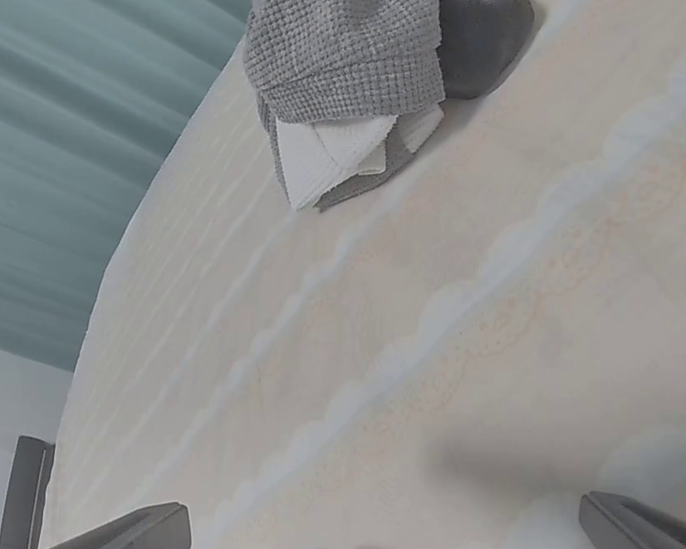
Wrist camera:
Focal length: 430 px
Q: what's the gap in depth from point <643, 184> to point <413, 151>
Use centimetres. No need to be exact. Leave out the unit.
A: 9
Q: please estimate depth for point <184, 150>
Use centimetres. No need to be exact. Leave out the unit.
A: 89
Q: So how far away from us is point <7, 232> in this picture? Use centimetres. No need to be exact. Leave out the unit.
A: 165
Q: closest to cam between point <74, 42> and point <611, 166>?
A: point <611, 166>
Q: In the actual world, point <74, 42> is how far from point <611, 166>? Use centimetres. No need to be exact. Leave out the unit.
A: 162
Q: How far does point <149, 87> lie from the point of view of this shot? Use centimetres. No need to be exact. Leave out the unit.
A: 136
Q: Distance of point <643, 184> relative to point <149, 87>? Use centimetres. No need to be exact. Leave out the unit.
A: 158
